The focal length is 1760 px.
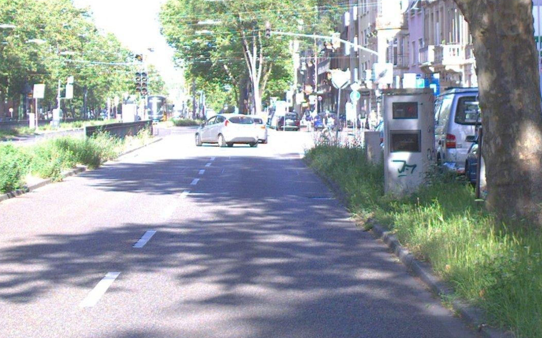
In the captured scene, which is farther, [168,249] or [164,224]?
[164,224]

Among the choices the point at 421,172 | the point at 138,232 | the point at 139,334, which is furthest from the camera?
the point at 421,172

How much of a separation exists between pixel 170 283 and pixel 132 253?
3.35 m

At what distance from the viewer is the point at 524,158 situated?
1689 centimetres

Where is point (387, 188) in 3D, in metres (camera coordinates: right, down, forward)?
(1.91, 0.32, 28.82)

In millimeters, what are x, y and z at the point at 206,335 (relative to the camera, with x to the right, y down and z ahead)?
(-447, 1150, 12245)

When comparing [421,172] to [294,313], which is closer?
[294,313]

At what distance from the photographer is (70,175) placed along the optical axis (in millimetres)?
36515

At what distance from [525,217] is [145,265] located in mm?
3860

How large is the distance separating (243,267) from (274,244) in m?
3.34

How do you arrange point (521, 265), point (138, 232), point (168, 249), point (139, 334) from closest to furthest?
point (139, 334), point (521, 265), point (168, 249), point (138, 232)

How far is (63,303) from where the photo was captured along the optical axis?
562 inches

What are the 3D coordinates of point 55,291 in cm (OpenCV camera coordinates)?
(-187, 105, 1520)

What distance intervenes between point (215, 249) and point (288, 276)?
353 centimetres

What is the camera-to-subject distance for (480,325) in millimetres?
12641

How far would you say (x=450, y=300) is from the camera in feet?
47.6

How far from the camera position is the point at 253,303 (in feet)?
47.1

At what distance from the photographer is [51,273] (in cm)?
1686

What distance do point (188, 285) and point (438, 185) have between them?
38.4 ft

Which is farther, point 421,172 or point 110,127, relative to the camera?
point 110,127

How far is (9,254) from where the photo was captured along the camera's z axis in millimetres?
18913

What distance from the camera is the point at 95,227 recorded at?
931 inches

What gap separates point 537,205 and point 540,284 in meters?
4.54
